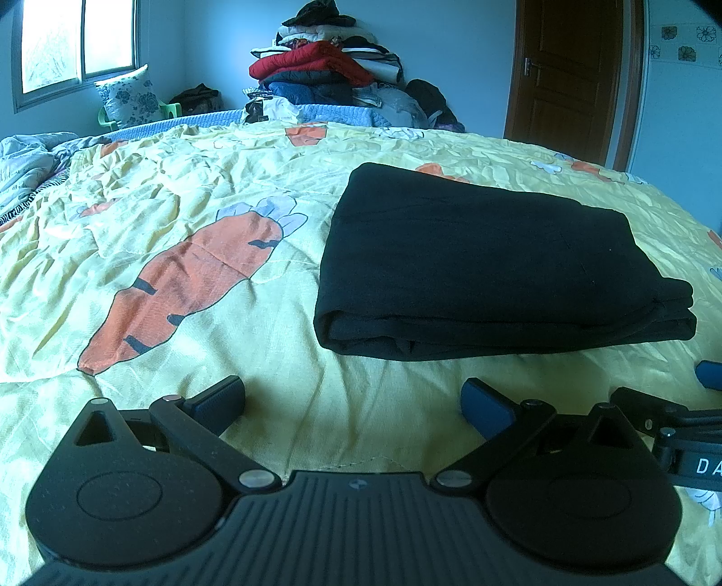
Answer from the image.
Q: Can the camera see the yellow carrot-print bedspread right now? Reply YES or NO.
A: YES
Q: How far is the surface at (501, 447) from me, looking through this camera, in mm?
A: 69mm
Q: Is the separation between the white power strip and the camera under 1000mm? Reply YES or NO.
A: This image doesn't seem to have a white power strip in it.
Q: the depth at the surface at (628, 288), in mm?
A: 171mm
Q: At what distance from the camera does the brown door appear, in mm?
A: 1568mm
